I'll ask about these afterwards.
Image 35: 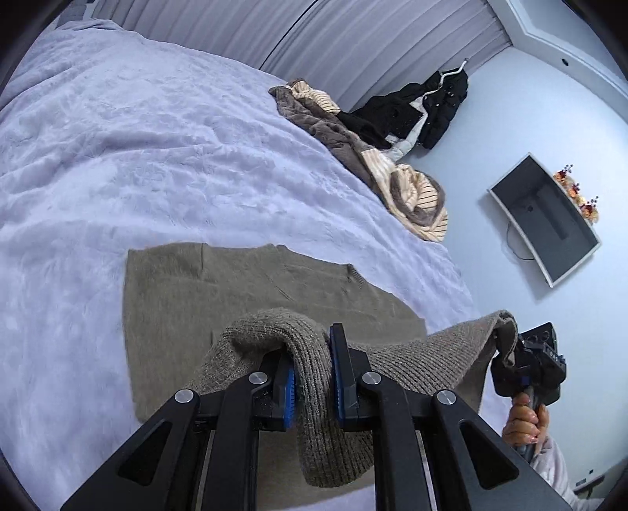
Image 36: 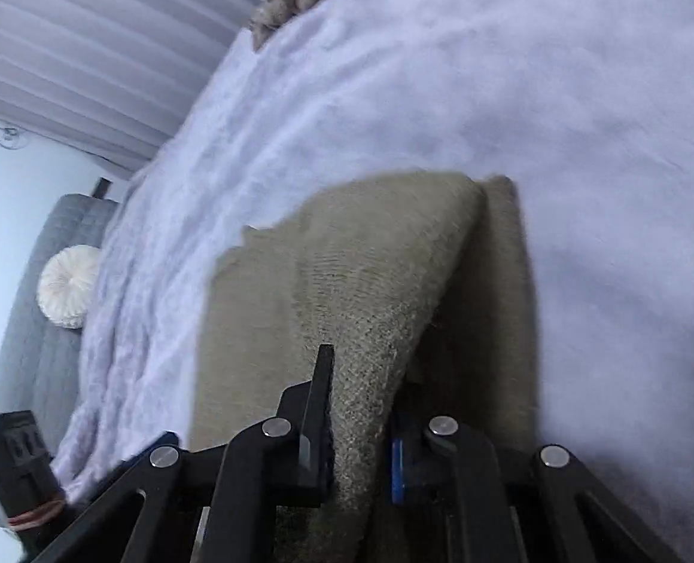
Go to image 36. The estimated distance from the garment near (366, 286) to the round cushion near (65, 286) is 156 centimeters.
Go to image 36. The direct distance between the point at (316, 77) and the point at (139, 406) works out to 56 centimeters.
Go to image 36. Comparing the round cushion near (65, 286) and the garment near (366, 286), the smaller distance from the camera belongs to the garment.
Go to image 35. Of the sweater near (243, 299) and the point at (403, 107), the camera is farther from the point at (403, 107).
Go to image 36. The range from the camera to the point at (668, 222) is 8 centimeters.
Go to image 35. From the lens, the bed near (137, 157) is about 25 centimeters away.
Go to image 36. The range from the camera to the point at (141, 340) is 65 centimeters.
